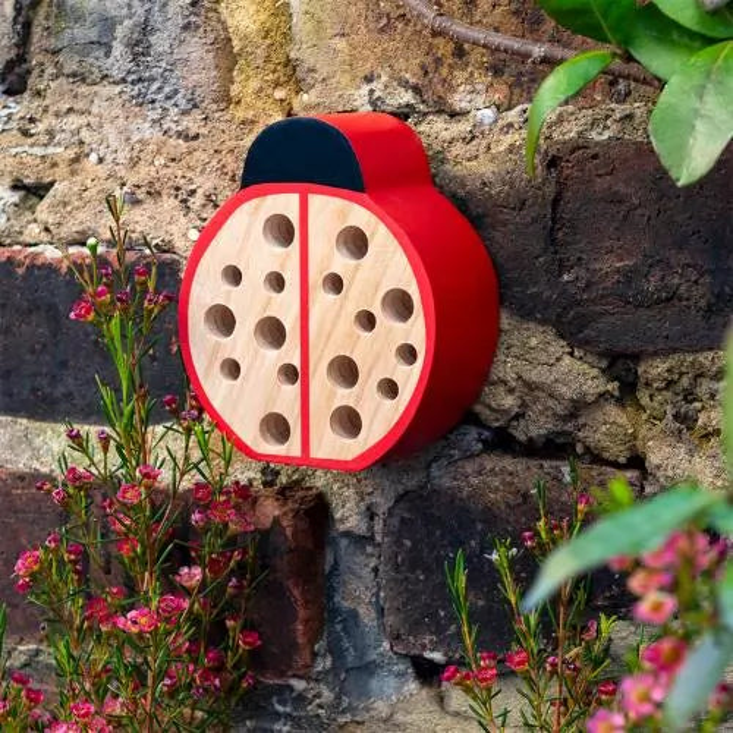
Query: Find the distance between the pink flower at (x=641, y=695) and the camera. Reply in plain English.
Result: 0.771 m from the camera.
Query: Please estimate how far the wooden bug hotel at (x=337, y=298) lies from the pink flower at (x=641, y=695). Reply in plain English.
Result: About 0.417 m.
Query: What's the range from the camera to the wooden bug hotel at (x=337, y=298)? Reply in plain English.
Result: Maybe 1.146 m.
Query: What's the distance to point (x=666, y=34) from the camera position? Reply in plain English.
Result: Point (x=666, y=34) sits about 1.034 m away.
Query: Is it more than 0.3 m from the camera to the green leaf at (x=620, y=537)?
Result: yes
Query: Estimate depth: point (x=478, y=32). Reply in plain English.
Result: Approximately 1.125 m.
